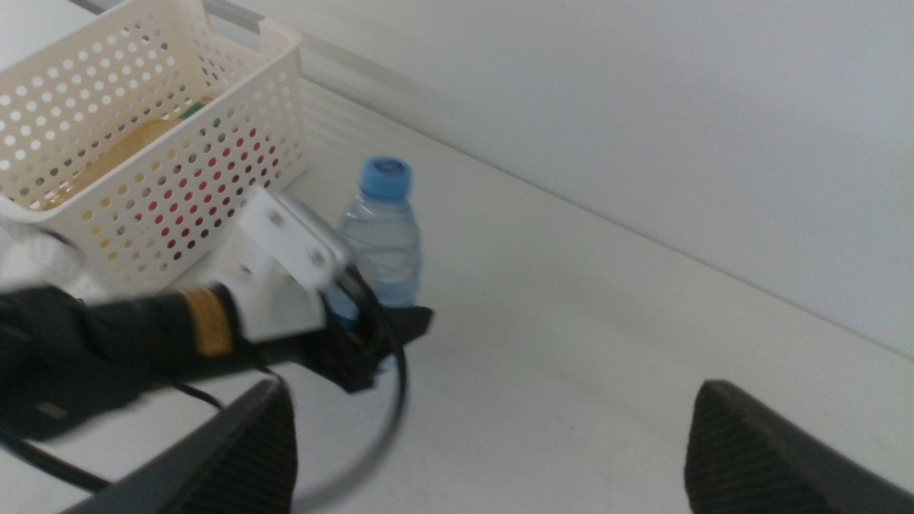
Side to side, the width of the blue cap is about 29 millimeters.
